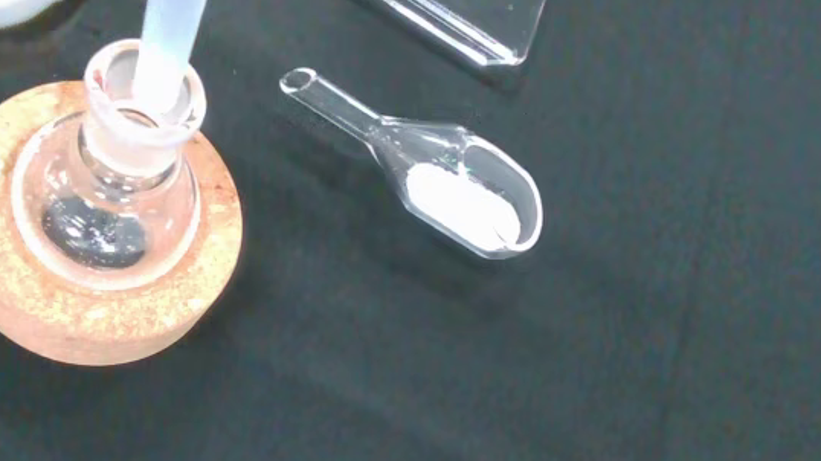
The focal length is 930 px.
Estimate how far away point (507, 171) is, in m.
0.341
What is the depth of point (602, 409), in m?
0.355
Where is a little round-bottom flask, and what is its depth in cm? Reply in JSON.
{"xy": [106, 188], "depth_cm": 24.1}
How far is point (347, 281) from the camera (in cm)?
32.3
